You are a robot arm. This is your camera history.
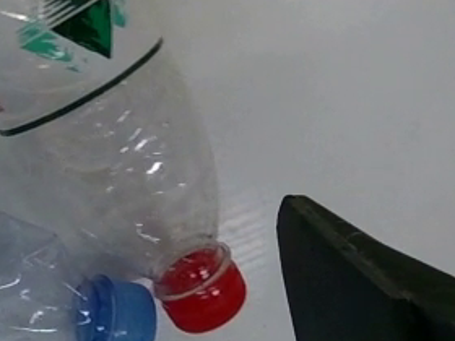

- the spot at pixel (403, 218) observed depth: 33.1 centimeters
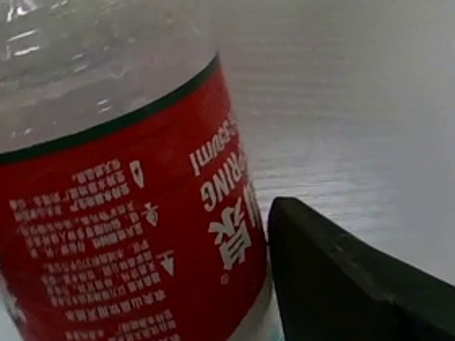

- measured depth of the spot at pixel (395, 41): 18.2 centimeters
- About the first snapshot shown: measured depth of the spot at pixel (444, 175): 34.0 centimeters
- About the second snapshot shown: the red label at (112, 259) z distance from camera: 11.8 centimeters
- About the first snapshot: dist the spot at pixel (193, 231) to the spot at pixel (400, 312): 15.4 centimeters
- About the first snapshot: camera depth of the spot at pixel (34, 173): 23.7 centimeters
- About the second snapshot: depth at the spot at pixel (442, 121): 19.6 centimeters
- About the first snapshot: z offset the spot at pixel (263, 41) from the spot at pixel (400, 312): 19.2 centimeters
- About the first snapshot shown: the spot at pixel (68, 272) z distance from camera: 23.1 centimeters
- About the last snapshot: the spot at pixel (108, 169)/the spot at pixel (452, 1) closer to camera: the spot at pixel (108, 169)
